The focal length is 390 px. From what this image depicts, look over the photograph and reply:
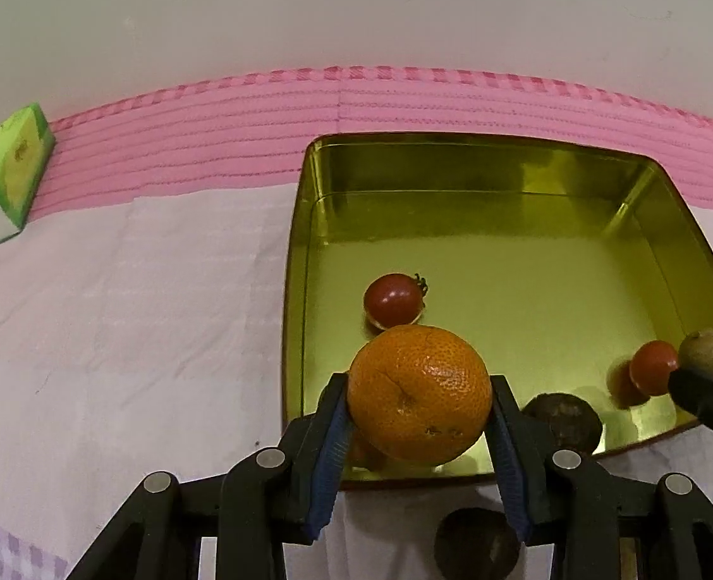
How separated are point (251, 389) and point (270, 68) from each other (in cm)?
29.7

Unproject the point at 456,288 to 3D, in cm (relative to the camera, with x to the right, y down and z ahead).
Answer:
(5.5, -0.1, 21.0)

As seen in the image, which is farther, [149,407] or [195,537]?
[149,407]

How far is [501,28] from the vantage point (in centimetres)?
28.2

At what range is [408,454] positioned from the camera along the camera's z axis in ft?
0.322

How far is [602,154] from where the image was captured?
0.203 metres

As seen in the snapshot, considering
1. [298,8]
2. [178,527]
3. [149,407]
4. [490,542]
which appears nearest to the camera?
[178,527]

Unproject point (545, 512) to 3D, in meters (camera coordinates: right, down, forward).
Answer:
(0.036, 0.045, 0.061)

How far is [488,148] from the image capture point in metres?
0.209

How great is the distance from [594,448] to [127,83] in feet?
1.609

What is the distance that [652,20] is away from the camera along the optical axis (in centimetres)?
23.3

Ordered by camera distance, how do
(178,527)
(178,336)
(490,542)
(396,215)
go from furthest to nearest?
(396,215), (178,336), (490,542), (178,527)

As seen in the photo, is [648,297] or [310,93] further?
[310,93]

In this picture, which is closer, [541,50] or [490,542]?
[490,542]

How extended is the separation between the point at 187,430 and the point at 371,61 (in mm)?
334

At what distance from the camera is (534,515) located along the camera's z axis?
6.1 cm

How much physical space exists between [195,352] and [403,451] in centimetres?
14.0

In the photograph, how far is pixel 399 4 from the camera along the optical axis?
272 millimetres

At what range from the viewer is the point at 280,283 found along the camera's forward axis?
0.704ft

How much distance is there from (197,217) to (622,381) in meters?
0.280

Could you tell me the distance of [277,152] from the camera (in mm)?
271

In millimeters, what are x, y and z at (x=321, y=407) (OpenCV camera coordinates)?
(-10, 31, 101)

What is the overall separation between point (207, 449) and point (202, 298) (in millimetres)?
84
